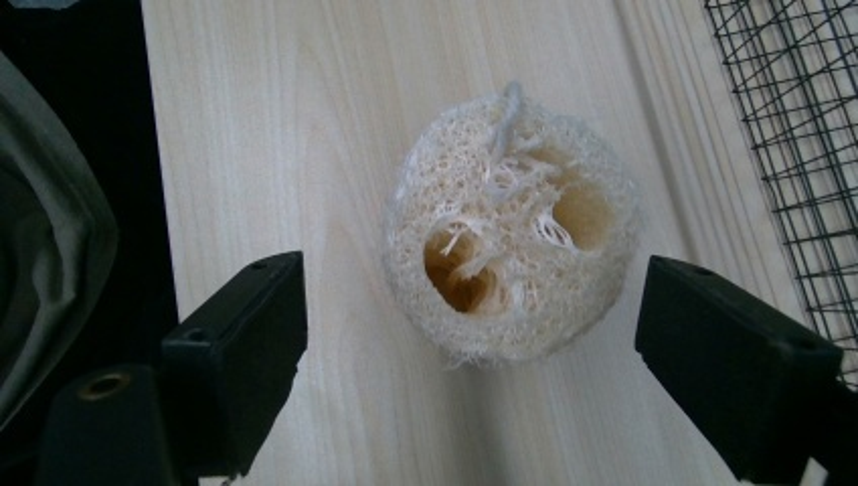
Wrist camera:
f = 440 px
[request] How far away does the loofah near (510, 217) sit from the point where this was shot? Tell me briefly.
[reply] Close to 9.9 centimetres.
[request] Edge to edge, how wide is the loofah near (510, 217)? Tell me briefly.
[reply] 5.8 centimetres wide.
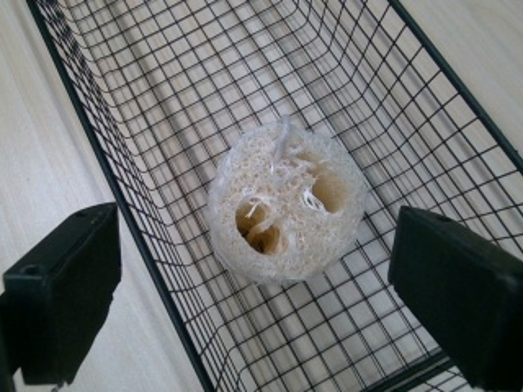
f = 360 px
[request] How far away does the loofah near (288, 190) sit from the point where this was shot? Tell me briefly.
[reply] Close to 13.7 centimetres.
